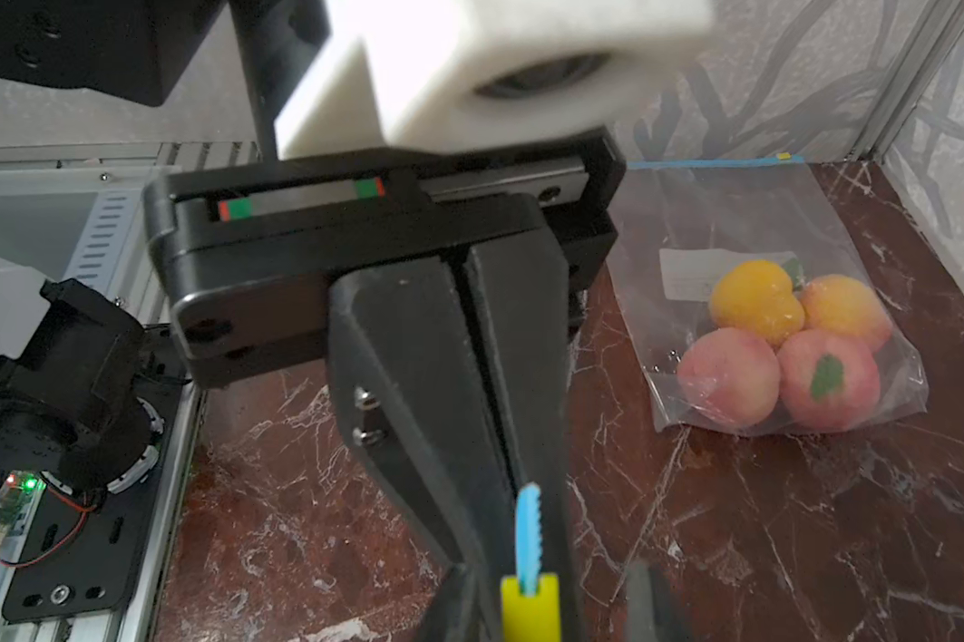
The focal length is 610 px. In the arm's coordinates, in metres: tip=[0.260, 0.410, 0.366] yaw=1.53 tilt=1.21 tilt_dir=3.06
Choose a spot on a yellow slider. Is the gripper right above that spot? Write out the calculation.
Yellow slider: pixel (533, 626)
Spot straight below the gripper: (552, 591)
Offset right in the picture ≈ -0.004 m
Offset up in the picture ≈ -0.005 m
Picture right, in the arm's axes = (cos(yaw), sin(yaw)) = (cos(1.53), sin(1.53)) = (0.041, 0.999)
Picture up, in the arm's axes = (-sin(yaw), cos(yaw)) = (-0.999, 0.041)
Move = offset right × picture right + offset up × picture up = -0.004 × (0.041, 0.999) + (-0.005) × (-0.999, 0.041) = (0.005, -0.004) m
Target = tip + move = (0.260, 0.410) + (0.005, -0.004) = (0.265, 0.406) m
Distance to move = √(0.005² + (-0.004)²) = 0.006 m
Lined up (within 0.02 m)? 0.006 < 0.02, so yes
